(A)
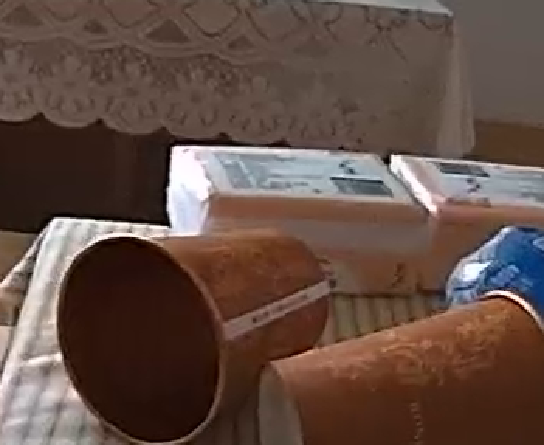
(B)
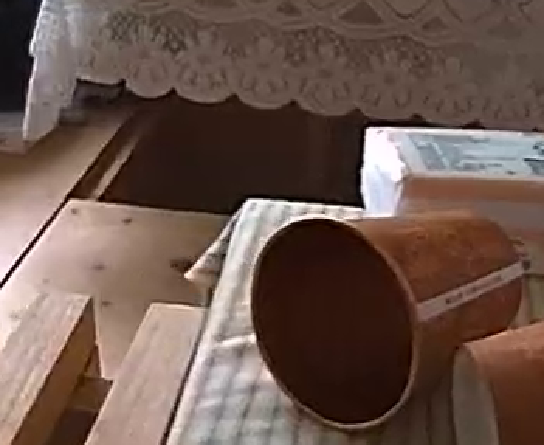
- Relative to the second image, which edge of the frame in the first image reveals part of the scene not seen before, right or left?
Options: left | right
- right
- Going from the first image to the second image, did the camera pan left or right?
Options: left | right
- left
